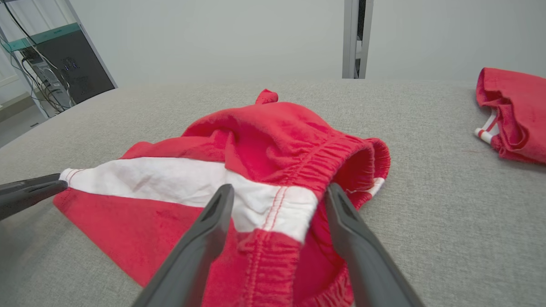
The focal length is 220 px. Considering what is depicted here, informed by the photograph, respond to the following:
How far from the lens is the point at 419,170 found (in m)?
0.19

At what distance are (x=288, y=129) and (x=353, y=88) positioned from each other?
25.7 centimetres

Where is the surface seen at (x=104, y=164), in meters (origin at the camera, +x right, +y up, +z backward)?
(-0.169, -0.011, -0.222)

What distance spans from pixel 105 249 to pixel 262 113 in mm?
174

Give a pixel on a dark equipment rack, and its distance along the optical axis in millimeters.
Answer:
(62, 66), 1281 millimeters

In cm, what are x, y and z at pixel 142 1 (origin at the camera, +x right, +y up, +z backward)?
(-42.0, 48.9, -73.9)

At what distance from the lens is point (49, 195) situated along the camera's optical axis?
0.663 feet

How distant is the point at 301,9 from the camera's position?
0.61m

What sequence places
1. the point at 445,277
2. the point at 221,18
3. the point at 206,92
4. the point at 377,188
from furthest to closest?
the point at 221,18, the point at 206,92, the point at 377,188, the point at 445,277

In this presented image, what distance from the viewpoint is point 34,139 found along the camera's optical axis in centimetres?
39.9

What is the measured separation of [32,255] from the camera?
0.636 ft

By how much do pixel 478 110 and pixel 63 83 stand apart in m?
1.83

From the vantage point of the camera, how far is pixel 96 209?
20.1 centimetres

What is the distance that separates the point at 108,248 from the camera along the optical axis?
17.9 cm

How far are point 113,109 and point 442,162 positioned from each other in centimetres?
52.7

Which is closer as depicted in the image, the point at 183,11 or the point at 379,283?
the point at 379,283

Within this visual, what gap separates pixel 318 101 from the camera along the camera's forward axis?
12.47 inches

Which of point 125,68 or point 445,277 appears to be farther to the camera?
point 125,68

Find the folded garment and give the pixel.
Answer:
(526,116)
